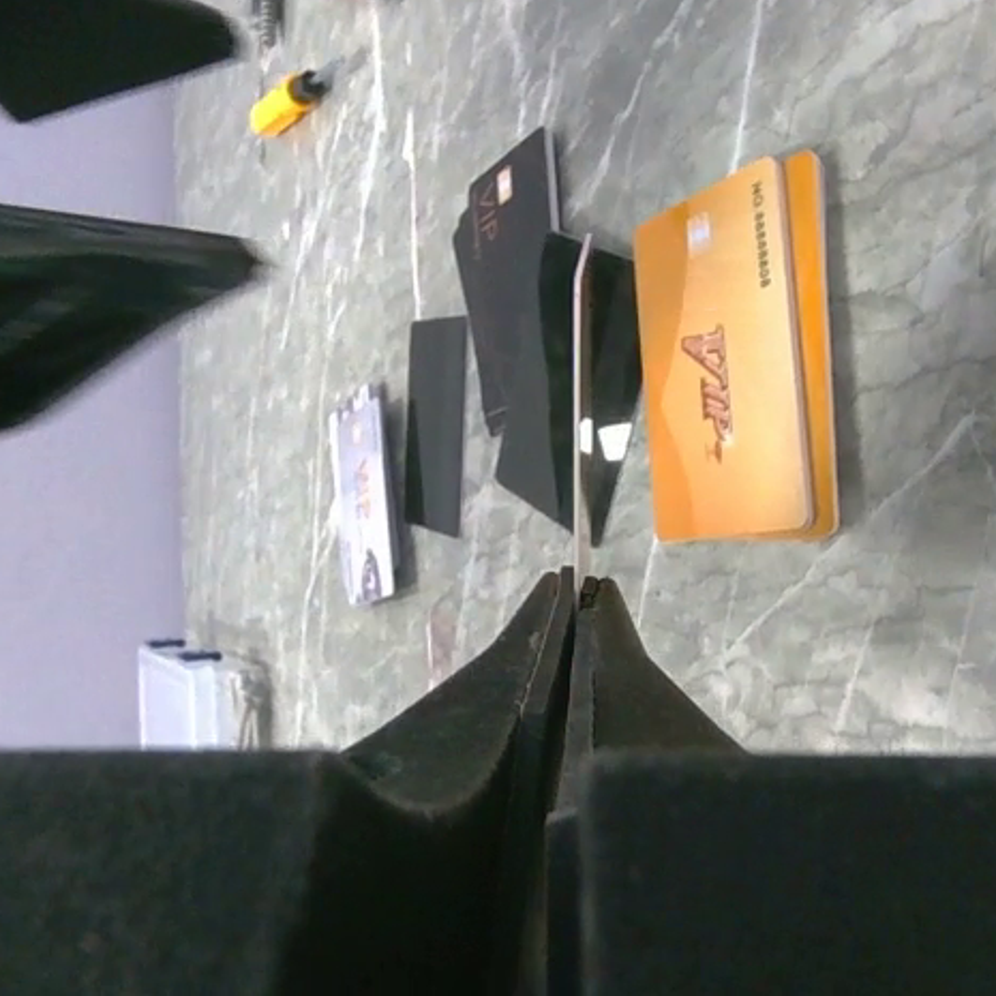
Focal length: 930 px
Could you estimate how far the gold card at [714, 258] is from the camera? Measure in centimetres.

roughly 22.8 centimetres

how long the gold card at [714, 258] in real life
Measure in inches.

roughly 3.4 inches

